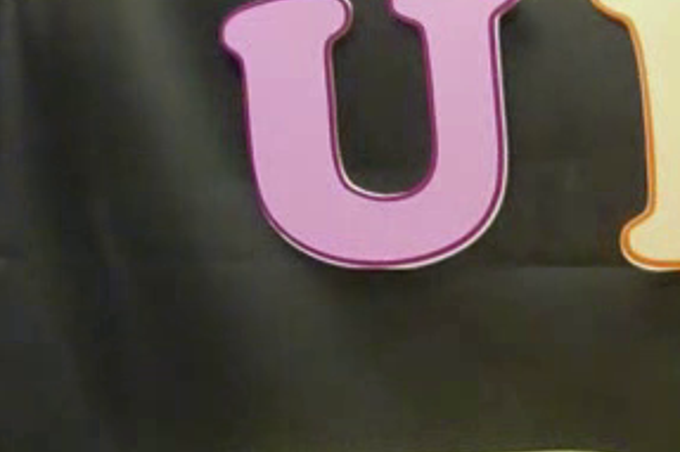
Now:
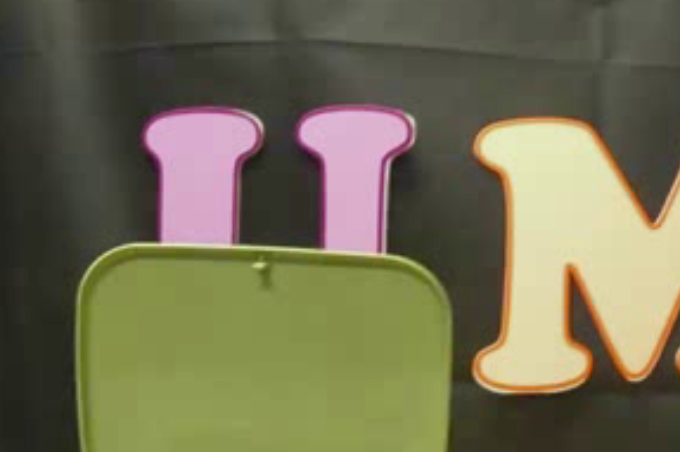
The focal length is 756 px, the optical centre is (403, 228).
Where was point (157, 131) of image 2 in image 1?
[235, 27]
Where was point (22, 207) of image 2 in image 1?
[100, 131]
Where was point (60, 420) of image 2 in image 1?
[163, 359]
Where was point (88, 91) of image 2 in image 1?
out of view
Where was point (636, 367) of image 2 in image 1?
out of view
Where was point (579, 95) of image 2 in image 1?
out of view
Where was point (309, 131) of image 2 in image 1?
out of view
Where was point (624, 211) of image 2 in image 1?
out of view
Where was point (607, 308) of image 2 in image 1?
out of view
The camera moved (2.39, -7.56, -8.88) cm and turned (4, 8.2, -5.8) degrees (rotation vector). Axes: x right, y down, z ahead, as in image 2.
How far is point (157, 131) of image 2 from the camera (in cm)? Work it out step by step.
Same point in image 1: (235, 27)
Lens distortion: too large to triangulate
Estimated depth ≈ 77.5 cm
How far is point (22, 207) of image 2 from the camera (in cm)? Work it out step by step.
Same point in image 1: (100, 131)
Lens distortion: too large to triangulate
Estimated depth ≈ 79.8 cm
